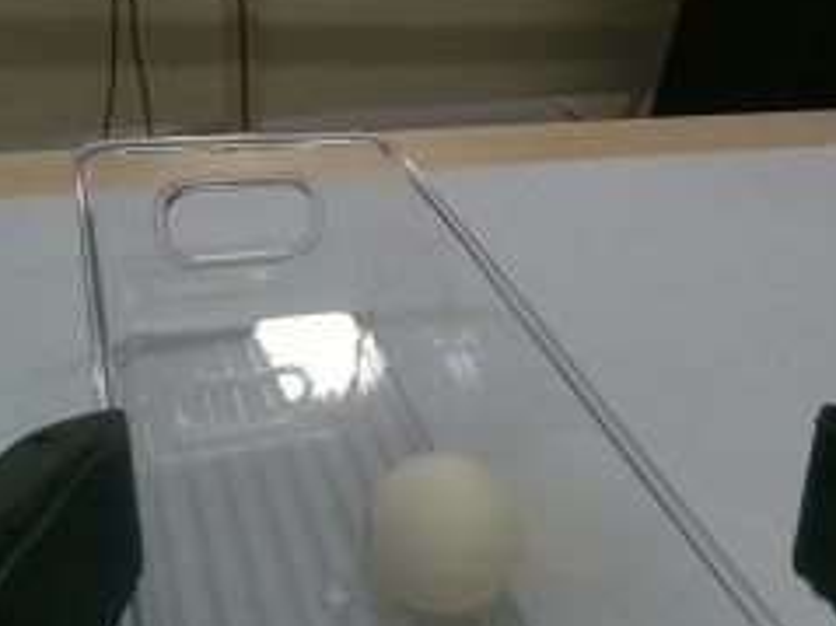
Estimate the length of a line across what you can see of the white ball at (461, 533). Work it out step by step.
True size ≈ 4.0 cm
Edge pixels: (365, 533), (522, 533)
Apparent size = 522 - 365 = 157 px
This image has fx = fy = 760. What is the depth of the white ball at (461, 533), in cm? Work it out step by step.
Distance = focal length · true size / apparent size = 760 · 4.0 / 157 = 19.4 cm
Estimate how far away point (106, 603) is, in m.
0.081
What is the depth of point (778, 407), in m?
0.286
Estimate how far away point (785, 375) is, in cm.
30.2
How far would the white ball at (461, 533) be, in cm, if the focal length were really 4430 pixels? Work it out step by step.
Distance = focal length · true size / apparent size = 4430 · 4.0 / 157 = 112.9 cm
